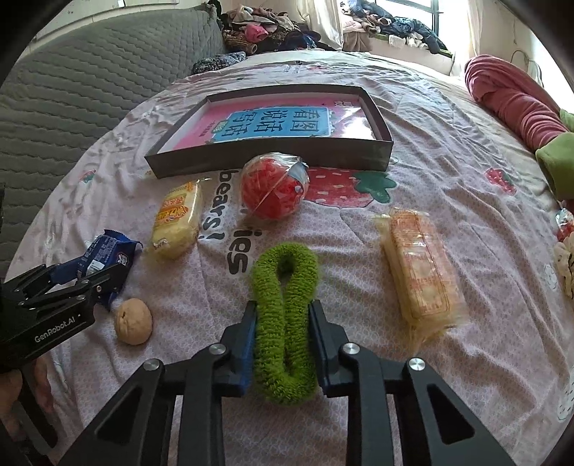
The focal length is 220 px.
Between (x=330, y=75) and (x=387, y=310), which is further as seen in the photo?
(x=330, y=75)

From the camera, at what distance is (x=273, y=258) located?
13.0 centimetres

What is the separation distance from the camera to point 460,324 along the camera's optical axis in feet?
0.35

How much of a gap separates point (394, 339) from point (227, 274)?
116 mm

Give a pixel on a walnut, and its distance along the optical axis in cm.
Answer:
[133, 321], 12.1 cm

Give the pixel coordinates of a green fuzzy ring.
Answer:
(285, 315)

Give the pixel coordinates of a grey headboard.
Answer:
(72,89)

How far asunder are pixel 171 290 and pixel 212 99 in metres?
0.40

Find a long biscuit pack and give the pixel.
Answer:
(422, 269)

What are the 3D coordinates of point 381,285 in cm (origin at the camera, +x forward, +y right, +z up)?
(13.0, 6.1, -2.2)

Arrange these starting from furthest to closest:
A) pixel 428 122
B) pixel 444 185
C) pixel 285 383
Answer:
pixel 428 122 → pixel 444 185 → pixel 285 383

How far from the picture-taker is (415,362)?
0.06 metres

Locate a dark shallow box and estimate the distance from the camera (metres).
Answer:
(272, 146), 0.210 metres

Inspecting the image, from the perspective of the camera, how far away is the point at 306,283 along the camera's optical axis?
0.12 metres

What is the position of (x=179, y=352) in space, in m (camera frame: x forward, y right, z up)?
(0.118, -0.067, -0.065)

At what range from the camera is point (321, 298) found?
132 millimetres

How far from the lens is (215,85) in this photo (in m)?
0.48

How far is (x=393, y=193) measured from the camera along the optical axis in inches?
7.25

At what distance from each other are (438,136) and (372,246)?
0.865ft

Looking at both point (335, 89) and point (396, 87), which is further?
point (396, 87)

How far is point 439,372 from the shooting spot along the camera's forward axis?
93 millimetres

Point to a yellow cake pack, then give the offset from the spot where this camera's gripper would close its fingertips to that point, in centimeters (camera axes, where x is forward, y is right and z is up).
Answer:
(178, 218), offset (2.9, -8.6, 6.2)

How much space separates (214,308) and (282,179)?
0.10m
